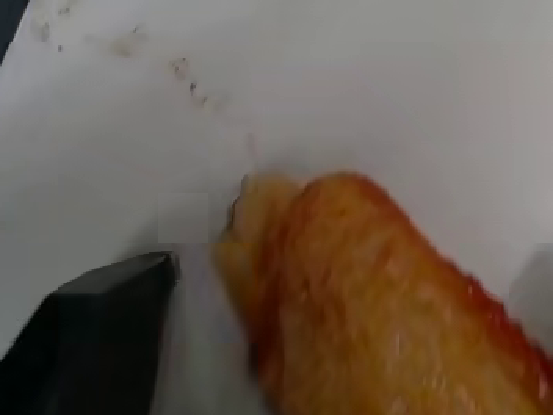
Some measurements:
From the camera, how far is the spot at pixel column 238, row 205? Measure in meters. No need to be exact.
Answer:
Seen from the camera, the spot at pixel column 238, row 205 lies at a depth of 0.11 meters.
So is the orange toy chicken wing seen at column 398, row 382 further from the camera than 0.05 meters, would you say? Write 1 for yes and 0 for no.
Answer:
1
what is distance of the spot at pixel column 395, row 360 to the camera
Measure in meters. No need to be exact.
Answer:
From the viewpoint of this photo, the spot at pixel column 395, row 360 is 0.08 meters away.
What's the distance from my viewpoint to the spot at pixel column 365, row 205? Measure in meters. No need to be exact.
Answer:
The depth of the spot at pixel column 365, row 205 is 0.09 meters.
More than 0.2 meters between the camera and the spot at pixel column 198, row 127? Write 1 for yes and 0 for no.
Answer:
0
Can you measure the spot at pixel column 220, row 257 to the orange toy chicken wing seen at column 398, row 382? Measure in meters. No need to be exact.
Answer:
distance from the spot at pixel column 220, row 257 to the orange toy chicken wing seen at column 398, row 382 is roughly 0.04 meters
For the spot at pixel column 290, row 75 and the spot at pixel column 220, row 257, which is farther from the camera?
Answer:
Of the spot at pixel column 290, row 75 and the spot at pixel column 220, row 257, the more distant from the viewpoint is the spot at pixel column 290, row 75.
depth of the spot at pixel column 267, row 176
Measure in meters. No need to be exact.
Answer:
The range from the camera to the spot at pixel column 267, row 176 is 0.11 meters.
